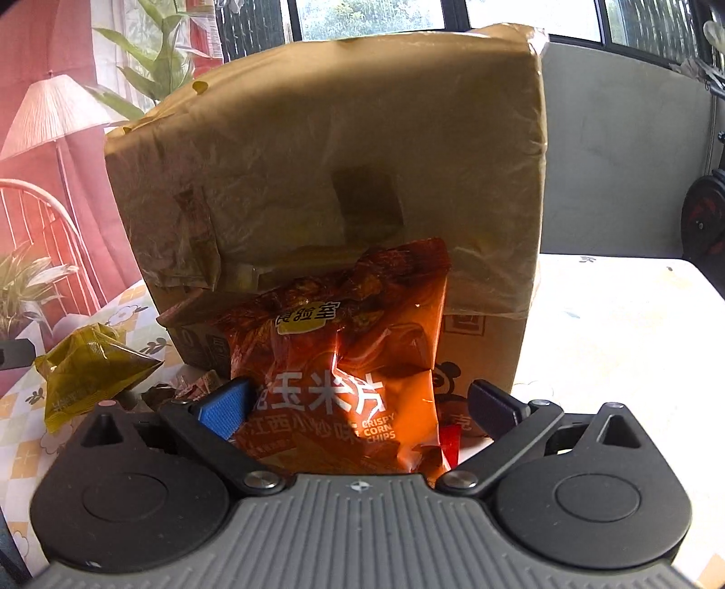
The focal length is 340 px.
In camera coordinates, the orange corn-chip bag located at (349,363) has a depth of 4 inches.
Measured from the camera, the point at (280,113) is 5 inches away.
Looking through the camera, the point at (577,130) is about 42 inches away.
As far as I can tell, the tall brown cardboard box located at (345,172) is 5 inches from the camera.
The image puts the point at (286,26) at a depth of 48 inches.
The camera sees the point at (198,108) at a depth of 5 inches.
